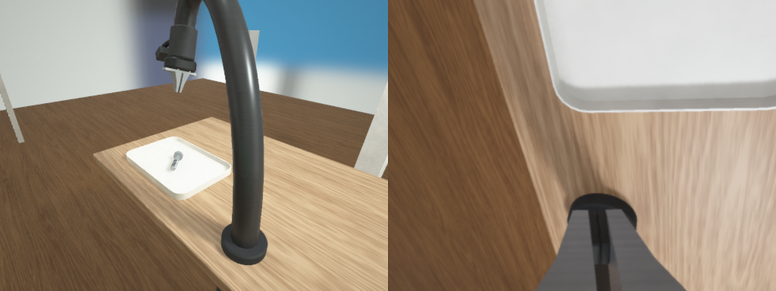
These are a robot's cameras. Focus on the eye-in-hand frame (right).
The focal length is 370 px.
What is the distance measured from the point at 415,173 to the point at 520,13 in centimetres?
186.5

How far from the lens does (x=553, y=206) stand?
501 mm

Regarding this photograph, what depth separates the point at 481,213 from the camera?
208.2cm

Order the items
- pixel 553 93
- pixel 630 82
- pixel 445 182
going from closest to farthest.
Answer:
pixel 630 82, pixel 553 93, pixel 445 182

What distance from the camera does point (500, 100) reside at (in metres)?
1.53

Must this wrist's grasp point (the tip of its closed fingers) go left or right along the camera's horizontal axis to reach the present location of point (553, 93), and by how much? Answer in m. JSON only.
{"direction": "left", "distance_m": 0.034}

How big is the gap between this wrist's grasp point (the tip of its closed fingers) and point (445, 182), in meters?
2.00

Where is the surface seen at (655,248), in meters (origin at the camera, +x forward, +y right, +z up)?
(0.515, 0.100, -0.142)

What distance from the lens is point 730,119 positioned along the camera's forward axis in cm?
36.2

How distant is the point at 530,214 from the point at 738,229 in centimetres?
163.3

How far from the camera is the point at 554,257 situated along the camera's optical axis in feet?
7.30

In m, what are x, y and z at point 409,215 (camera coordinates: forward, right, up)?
(2.255, -1.068, -0.433)

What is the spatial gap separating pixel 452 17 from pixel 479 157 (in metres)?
0.69

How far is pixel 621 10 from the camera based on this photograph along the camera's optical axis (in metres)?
0.31

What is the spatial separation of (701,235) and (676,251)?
5.0cm

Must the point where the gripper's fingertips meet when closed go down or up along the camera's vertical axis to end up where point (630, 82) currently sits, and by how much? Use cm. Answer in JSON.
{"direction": "up", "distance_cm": 8.2}

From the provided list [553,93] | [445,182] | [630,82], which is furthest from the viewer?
[445,182]

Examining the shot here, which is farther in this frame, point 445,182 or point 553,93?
point 445,182

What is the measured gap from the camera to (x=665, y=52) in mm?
328

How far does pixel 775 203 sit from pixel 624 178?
0.17m

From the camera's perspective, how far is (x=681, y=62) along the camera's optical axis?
33.1cm

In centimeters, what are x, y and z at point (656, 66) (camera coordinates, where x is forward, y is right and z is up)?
(33.8, 6.7, 7.1)

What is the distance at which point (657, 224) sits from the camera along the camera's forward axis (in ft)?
1.58

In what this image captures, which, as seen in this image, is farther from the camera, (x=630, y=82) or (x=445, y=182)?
(x=445, y=182)

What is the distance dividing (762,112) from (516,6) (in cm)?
24.4
